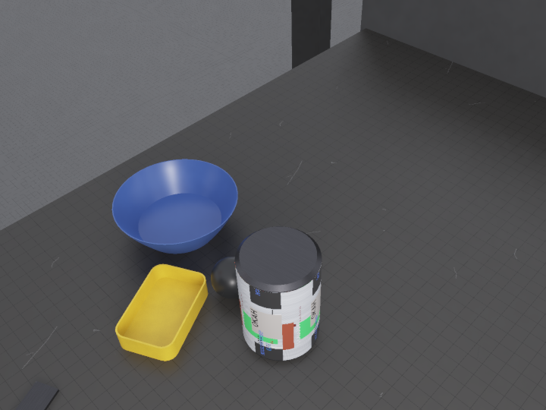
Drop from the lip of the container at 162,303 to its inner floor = 2 centimeters
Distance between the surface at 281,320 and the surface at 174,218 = 23 centimeters
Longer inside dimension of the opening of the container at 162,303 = 9 centimeters
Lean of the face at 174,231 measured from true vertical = 90°
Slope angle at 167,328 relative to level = 0°
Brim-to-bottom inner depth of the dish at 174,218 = 4 centimeters
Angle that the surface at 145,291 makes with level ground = 88°
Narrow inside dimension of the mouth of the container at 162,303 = 6 centimeters
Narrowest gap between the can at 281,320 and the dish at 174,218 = 8 centimeters
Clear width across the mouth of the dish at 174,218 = 14 centimeters
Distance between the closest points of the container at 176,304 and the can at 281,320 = 5 centimeters
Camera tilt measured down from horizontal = 43°
